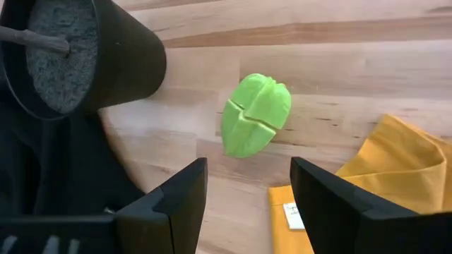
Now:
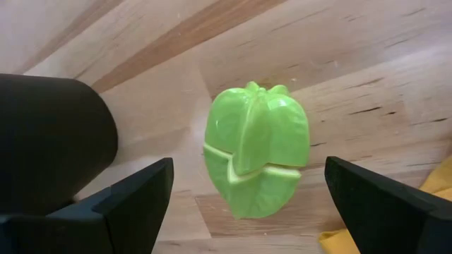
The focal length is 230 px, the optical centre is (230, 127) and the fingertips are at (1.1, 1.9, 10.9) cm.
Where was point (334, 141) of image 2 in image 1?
[299, 130]
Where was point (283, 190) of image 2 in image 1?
[262, 140]
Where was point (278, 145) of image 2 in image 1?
[270, 112]
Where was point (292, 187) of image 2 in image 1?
[267, 140]
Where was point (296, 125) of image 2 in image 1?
[284, 104]
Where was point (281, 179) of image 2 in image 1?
[264, 132]
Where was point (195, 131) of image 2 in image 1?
[219, 96]
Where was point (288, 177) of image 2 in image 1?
[269, 132]
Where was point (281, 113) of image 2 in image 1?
[279, 95]
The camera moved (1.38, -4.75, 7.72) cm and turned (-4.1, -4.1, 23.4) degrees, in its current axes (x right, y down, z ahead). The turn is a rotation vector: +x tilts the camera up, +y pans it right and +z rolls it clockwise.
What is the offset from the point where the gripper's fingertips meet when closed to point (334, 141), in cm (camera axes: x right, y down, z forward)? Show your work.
In image 1: (299, 130)
Lens distortion: small
With the camera's turn undone = (299, 130) rotated by (4.1, 4.1, -23.4) degrees = (309, 82)
Shift in y = 82 - 141 = -59 px
Pixels from centre = 82 - 127 = -45 px
Depth = (focal length × move down - pixels from centre × move ahead) / shift = (230 × (-4.75) - (-45) × 7.72) / (-59) = (-1092.5 - (-347.4)) / (-59) = -745.1 / (-59) = 12.6 cm
Right of the camera = (x - centre x) × depth / focal length = (334 - 230) × 12.6 / 230 = 5.7 cm
Down from the camera = (y - centre y) × depth / focal length = (141 - 127) × 12.6 / 230 = 0.8 cm
From the fingertips = (right, down, depth) - fingertips = (5.7, 0.8, 12.6) - (1.1, 1.9, 10.9) = (4.6, -1.1, 1.7) cm
Between the fingers? no
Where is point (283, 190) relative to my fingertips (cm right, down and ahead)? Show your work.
In image 1: (262, 140)
Lens distortion: small
With the camera's turn undone = (262, 140) rotated by (4.1, 4.1, -23.4) degrees = (278, 107)
Shift in y = 107 - 190 = -83 px
Pixels from centre = 107 - 127 = -20 px
Depth = (focal length × move down - pixels from centre × move ahead) / shift = (230 × (-4.75) - (-20) × 7.72) / (-83) = (-1092.5 - (-154.4)) / (-83) = -938.1 / (-83) = 11.3 cm
Right of the camera = (x - centre x) × depth / focal length = (283 - 230) × 11.3 / 230 = 2.6 cm
Down from the camera = (y - centre y) × depth / focal length = (190 - 127) × 11.3 / 230 = 3.1 cm
From the fingertips = (right, down, depth) - fingertips = (2.6, 3.1, 11.3) - (1.1, 1.9, 10.9) = (1.5, 1.2, 0.4) cm
Between the fingers? maybe
